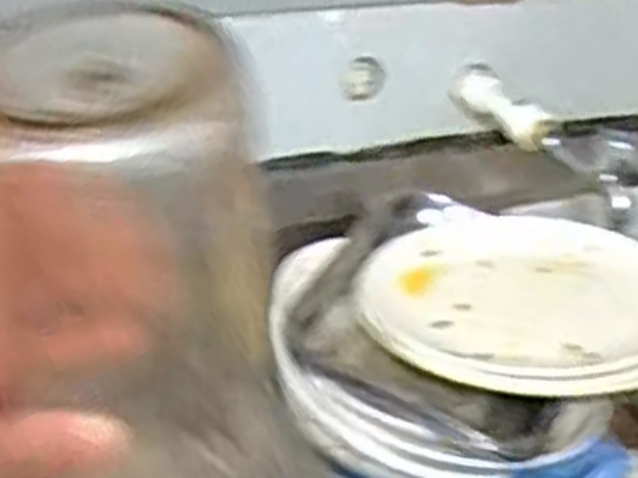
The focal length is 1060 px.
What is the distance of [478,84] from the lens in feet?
3.839

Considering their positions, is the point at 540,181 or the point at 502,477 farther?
the point at 540,181

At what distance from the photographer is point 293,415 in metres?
0.846

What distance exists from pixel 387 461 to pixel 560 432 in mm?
138

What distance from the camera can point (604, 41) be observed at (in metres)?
1.286

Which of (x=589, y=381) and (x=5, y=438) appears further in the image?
(x=589, y=381)

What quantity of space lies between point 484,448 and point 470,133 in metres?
0.488

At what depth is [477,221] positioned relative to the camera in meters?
1.031

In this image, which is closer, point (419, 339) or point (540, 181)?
point (419, 339)

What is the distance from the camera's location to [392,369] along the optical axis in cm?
83.7

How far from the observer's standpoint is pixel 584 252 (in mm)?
993

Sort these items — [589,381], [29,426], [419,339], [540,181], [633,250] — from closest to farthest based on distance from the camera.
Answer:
[29,426] < [589,381] < [419,339] < [633,250] < [540,181]

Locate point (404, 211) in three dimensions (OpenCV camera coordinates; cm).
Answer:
(8.2, -2.7, 103.8)

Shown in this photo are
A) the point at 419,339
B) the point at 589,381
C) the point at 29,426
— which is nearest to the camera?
the point at 29,426

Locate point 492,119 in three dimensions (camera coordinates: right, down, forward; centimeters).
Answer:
(19.7, -13.6, 121.6)

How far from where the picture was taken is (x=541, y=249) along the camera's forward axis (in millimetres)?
994

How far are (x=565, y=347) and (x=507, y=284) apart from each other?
13.3cm

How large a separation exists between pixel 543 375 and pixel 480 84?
46.8 centimetres

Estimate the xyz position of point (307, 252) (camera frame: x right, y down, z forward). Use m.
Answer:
(-0.011, 0.012, 0.960)

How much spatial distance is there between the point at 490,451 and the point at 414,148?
45.9 centimetres

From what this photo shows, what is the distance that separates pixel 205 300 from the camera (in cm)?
40.9

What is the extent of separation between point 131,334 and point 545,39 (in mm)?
955

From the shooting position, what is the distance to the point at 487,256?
0.981 m
